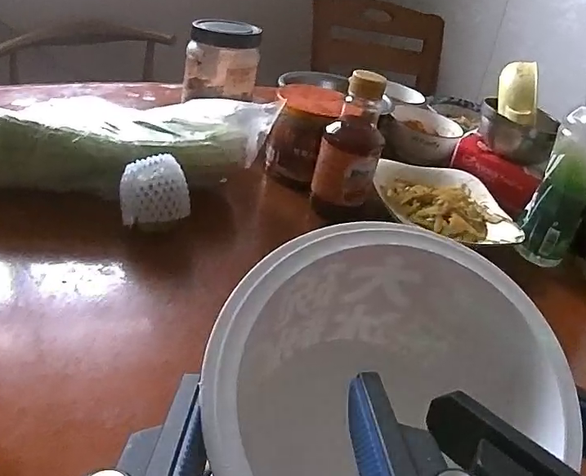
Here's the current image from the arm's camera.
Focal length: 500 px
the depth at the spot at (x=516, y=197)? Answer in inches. 23.0 in
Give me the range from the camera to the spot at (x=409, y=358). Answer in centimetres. 16.7 cm
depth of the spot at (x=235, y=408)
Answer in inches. 4.2 in
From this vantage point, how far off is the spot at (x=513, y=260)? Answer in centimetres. 53.0 cm
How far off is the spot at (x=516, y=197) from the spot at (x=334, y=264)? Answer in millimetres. 519 mm
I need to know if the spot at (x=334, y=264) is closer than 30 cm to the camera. yep
